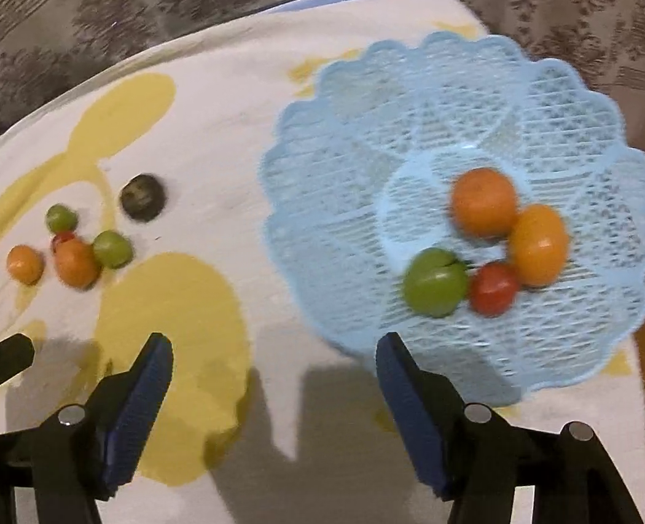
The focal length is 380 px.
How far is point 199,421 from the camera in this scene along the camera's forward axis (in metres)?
0.199

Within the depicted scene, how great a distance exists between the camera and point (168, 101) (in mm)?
335

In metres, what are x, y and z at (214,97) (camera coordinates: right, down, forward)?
(-0.096, -0.150, 0.313)

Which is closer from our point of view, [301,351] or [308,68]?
[301,351]

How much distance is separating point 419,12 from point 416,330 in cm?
29.7

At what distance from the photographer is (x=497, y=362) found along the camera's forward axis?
153 mm

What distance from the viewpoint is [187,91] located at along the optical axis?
13.07 inches

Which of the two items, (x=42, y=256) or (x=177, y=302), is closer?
(x=177, y=302)

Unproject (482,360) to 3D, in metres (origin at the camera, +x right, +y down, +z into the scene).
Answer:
(0.074, 0.044, 0.158)

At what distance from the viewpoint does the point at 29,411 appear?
0.224m

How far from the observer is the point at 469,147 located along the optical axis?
9.04 inches

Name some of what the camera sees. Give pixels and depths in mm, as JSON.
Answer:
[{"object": "blue basket", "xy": [336, 185], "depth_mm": 219}]

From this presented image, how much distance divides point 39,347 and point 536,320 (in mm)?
356

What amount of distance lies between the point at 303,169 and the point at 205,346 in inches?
4.73

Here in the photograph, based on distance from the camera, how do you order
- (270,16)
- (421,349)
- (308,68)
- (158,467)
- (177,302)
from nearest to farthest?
(421,349) < (158,467) < (177,302) < (308,68) < (270,16)

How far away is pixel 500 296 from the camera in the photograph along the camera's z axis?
17.1cm

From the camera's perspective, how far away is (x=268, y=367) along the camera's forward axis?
0.668 ft

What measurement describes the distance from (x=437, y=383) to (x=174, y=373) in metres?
0.177
